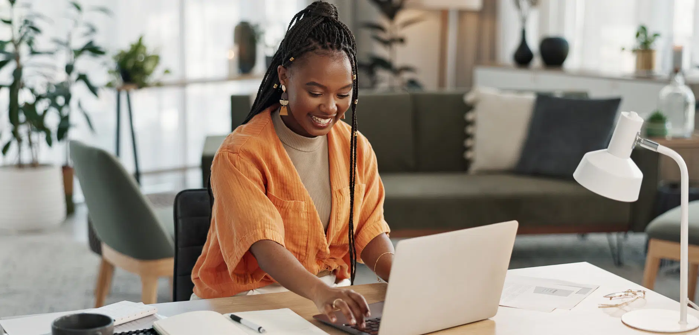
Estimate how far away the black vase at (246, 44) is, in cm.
516.4
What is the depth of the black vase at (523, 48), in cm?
521.9
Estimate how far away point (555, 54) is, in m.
4.992
